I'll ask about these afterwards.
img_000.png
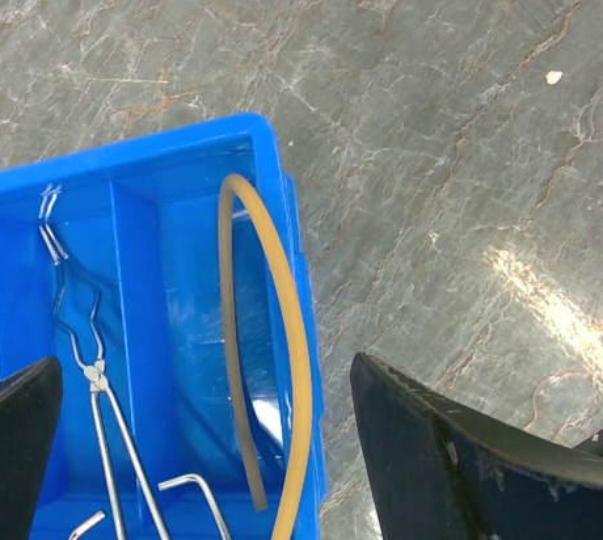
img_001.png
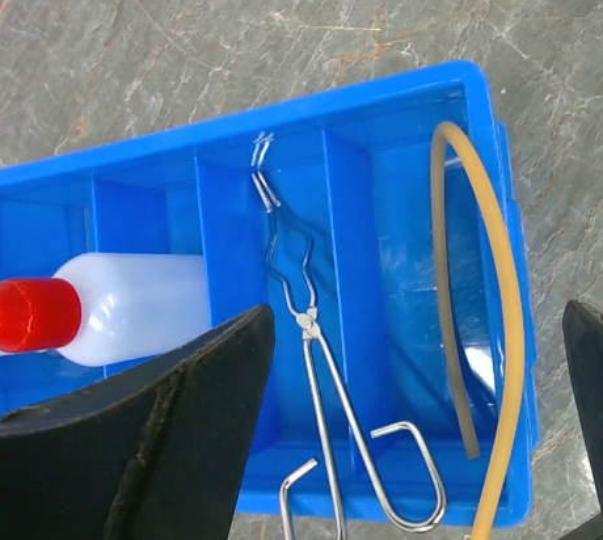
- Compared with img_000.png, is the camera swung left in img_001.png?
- Yes
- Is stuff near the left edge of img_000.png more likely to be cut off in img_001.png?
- No
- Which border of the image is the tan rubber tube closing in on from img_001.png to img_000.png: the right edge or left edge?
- Left edge
